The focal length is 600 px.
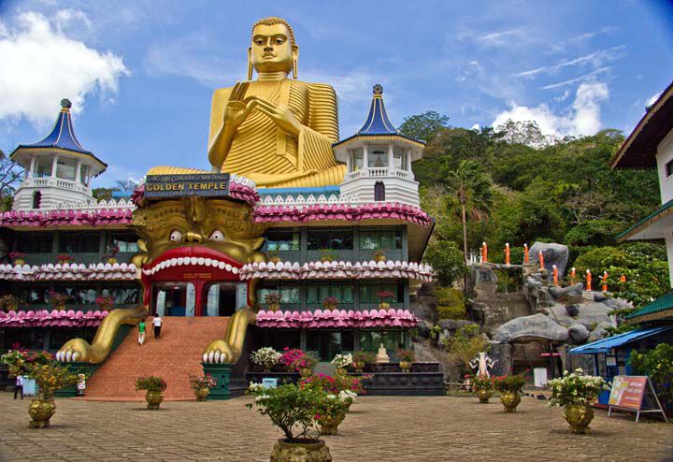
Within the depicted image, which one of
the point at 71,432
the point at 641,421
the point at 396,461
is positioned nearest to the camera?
the point at 396,461

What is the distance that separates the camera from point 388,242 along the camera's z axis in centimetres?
2992

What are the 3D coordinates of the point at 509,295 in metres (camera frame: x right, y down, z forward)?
(12.76, 4.71, 43.91)

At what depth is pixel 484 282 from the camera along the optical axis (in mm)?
43531

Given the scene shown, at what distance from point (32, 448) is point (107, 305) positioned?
799 inches

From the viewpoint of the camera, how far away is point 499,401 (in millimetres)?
22094

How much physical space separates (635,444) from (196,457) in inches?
300

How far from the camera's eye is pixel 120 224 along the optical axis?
30.7m

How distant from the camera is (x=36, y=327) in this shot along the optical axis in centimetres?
3078

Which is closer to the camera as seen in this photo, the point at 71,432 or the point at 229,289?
the point at 71,432

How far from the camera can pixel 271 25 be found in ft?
139

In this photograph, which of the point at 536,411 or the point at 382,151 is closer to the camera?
the point at 536,411

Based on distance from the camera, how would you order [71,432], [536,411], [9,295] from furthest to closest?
[9,295], [536,411], [71,432]

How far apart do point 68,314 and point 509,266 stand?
31691 mm

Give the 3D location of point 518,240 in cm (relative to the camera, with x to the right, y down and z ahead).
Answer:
(1661, 90, 5453)

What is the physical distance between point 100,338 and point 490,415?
16.7 metres

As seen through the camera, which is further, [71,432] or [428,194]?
[428,194]

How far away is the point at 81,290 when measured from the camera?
31375 mm

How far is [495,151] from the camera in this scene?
7638 centimetres

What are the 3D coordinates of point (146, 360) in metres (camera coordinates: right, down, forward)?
(-7.90, 5.38, 24.78)

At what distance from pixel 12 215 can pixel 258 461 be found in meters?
26.8

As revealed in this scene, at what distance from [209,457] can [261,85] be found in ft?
116

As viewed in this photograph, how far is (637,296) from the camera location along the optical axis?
71.2ft
